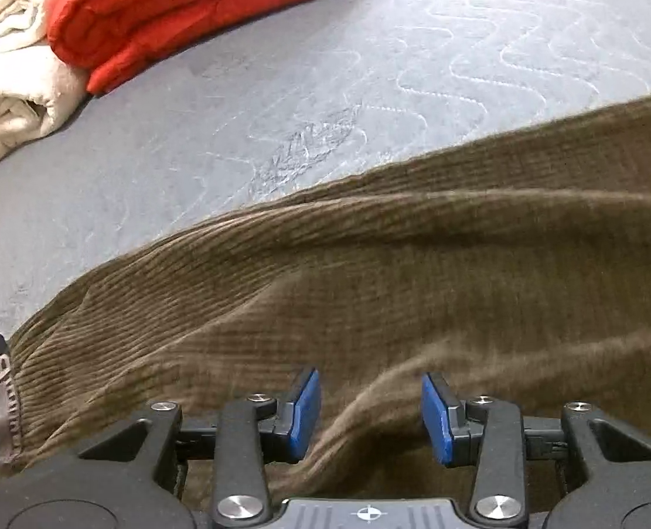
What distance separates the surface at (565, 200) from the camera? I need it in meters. I'd estimate 0.227 m.
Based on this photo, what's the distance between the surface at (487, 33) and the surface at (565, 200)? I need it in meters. Straight line: 0.318 m.
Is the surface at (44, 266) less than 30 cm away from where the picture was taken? no
